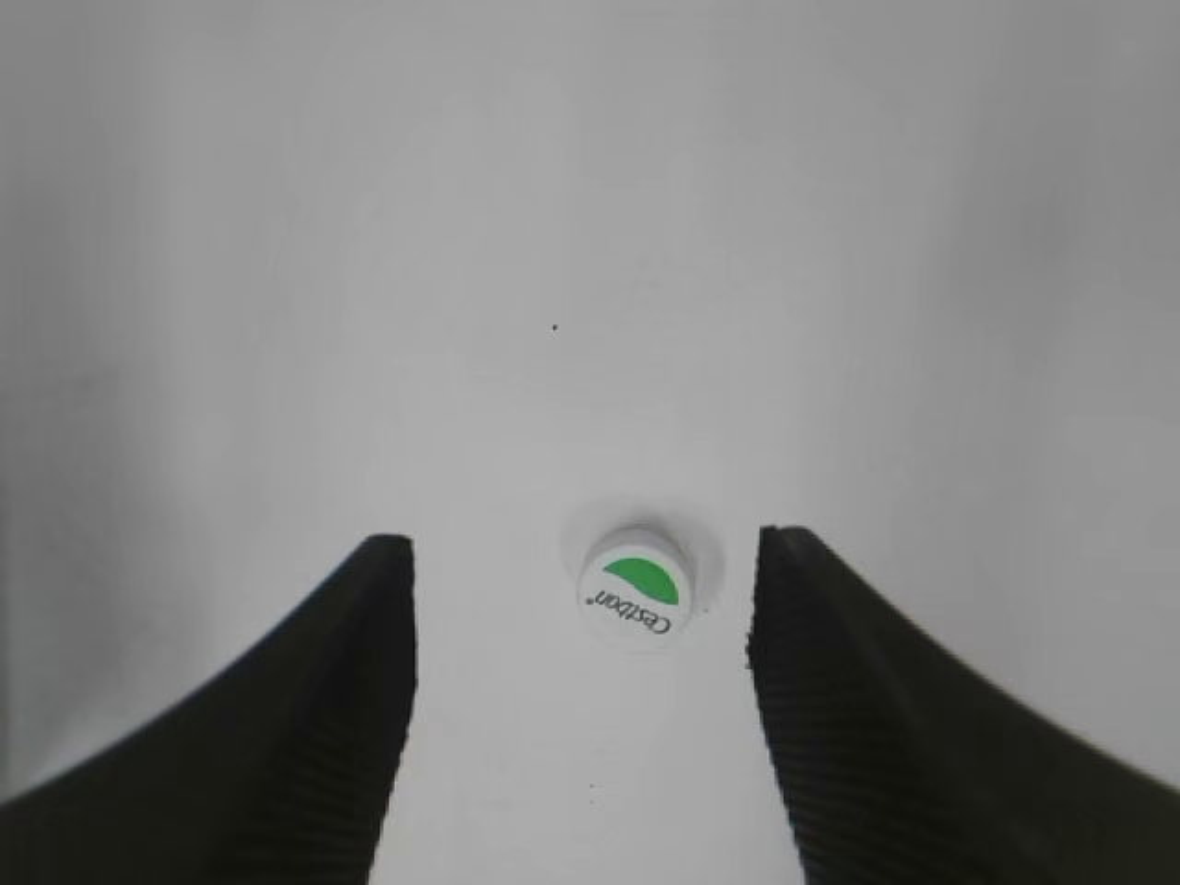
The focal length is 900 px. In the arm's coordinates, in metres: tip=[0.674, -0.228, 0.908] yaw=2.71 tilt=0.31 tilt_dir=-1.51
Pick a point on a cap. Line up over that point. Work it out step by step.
Cap: pixel (637, 583)
Spot straight below the gripper: (646, 431)
Gap right in the picture: about -0.001 m
Gap up in the picture: about -0.038 m
Picture right, in the arm's axes = (cos(yaw), sin(yaw)) = (cos(2.71), sin(2.71)) = (-0.908, 0.418)
Picture up, in the arm's axes = (-sin(yaw), cos(yaw)) = (-0.418, -0.908)
Move = gap right * picture right + gap up * picture up = -0.001 * (-0.908, 0.418) + (-0.038) * (-0.418, -0.908) = (0.017, 0.034) m
Goal = tip + move = (0.674, -0.228) + (0.017, 0.034) = (0.691, -0.194) m
Length of the move = sqrt(0.017^2 + 0.034^2) = 0.038 m
Already lined up (within 0.02 m)? 0.038 >= 0.02, so no
